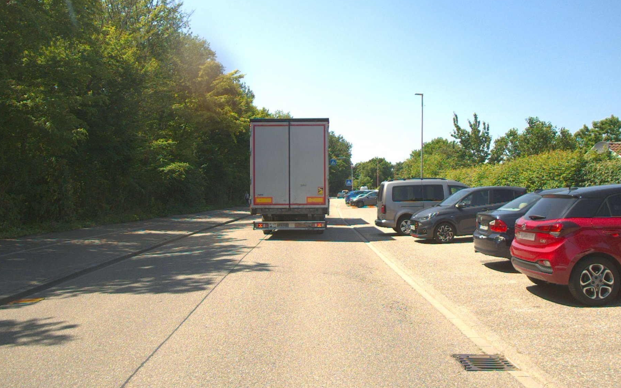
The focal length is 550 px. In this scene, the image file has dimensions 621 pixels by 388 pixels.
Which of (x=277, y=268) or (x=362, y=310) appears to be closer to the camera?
(x=362, y=310)

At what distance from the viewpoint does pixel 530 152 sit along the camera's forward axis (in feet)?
87.7

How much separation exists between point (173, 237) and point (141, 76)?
9218 mm

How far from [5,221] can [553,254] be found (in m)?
17.0

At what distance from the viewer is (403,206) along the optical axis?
1886cm

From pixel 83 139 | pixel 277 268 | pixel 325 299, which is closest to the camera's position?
pixel 325 299

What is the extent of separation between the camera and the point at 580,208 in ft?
23.9

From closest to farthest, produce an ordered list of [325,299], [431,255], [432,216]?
[325,299], [431,255], [432,216]

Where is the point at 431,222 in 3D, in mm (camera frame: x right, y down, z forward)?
(3444, 785, 15742)

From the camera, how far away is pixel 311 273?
10358mm

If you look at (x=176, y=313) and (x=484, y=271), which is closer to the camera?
(x=176, y=313)

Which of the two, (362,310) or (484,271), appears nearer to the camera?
(362,310)

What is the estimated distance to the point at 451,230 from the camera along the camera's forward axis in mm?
15611

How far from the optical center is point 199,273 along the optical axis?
34.5ft

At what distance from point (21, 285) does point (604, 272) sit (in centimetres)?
910

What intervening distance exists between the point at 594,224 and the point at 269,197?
11275 mm

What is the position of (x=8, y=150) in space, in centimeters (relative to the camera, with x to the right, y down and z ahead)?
(-1219, -167, 2228)

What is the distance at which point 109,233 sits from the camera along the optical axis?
19.7 meters

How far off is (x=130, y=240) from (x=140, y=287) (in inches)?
352

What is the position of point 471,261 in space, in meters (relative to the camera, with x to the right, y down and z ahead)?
(3.34, 1.34, 11.47)

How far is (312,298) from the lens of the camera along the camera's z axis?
7985 mm

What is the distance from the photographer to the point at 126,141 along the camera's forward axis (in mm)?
28174

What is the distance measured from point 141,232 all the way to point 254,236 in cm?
461
